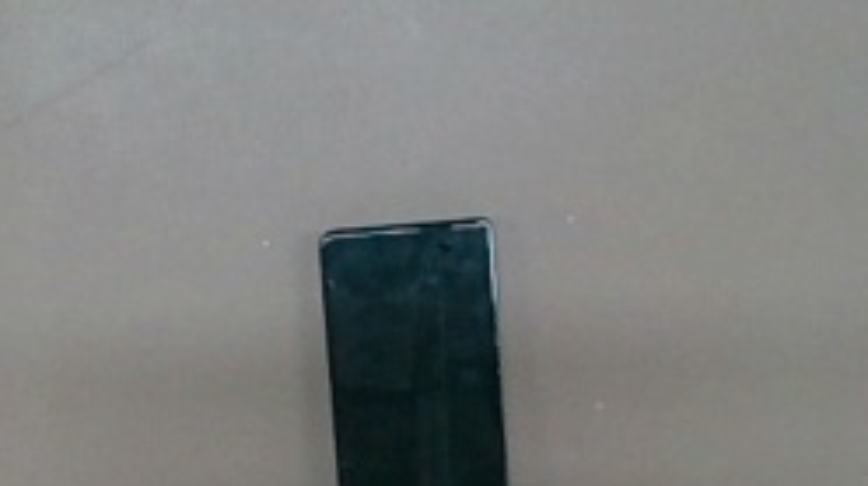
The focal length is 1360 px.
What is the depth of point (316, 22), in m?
0.557
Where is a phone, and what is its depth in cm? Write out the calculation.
Location: (407, 288)
Edge pixels: (335, 413), (499, 401)
Size in pixels = √((499 − 335)² + (413 − 401)²) = 164 px
Real size ≈ 6.9 cm
Distance = focal length × real size ÷ size in pixels = 1360 × 6.9 ÷ 164 = 57.2 cm
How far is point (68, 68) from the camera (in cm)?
56.4
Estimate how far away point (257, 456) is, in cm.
58.2
